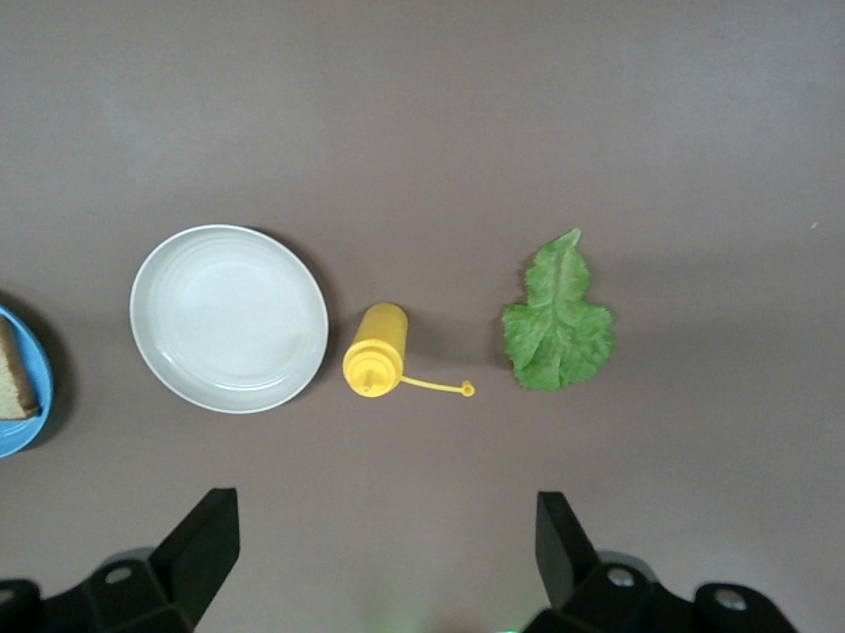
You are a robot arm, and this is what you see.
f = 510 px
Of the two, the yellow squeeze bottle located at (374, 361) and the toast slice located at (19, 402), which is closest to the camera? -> the yellow squeeze bottle
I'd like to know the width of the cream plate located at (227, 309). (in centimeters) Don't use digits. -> twenty centimetres
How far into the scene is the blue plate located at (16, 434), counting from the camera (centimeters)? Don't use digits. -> fifty-five centimetres
